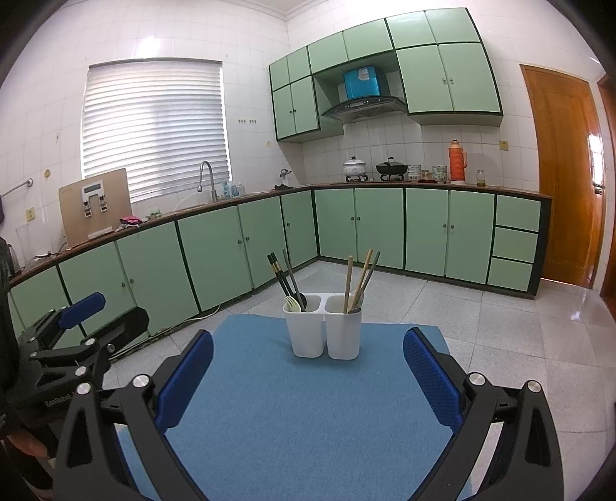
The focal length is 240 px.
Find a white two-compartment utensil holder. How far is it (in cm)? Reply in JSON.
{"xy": [343, 327], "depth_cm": 42.6}
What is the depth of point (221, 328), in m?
0.61
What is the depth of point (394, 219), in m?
1.82
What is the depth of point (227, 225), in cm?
163.3
